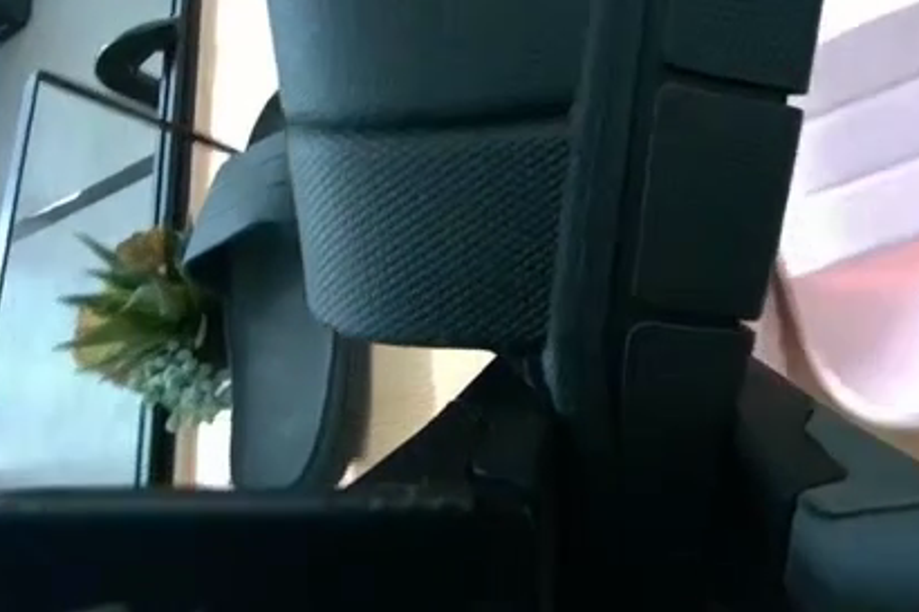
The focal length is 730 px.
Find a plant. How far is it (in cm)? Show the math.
Pixel: (142, 346)
Opposite edges: (121, 244), (152, 405)
Apparent size = sqrt((152 - 121)^2 + (405 - 244)^2) = 164 px
Actual size ≈ 10.2 cm
Distance = focal length * actual size / apparent size = 730 * 10.2 / 164 = 45.4 cm
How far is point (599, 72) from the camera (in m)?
0.070
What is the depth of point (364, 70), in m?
0.073
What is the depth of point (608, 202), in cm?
7.1
